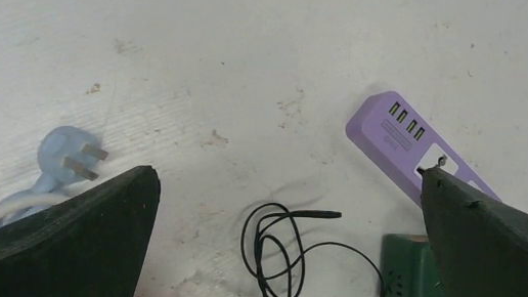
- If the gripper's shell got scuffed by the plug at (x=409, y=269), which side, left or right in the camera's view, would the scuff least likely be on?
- Left
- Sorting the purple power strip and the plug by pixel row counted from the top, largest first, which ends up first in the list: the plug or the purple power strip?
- The plug
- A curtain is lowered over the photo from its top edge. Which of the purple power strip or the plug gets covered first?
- The purple power strip
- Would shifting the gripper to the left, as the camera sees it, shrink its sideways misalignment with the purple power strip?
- No
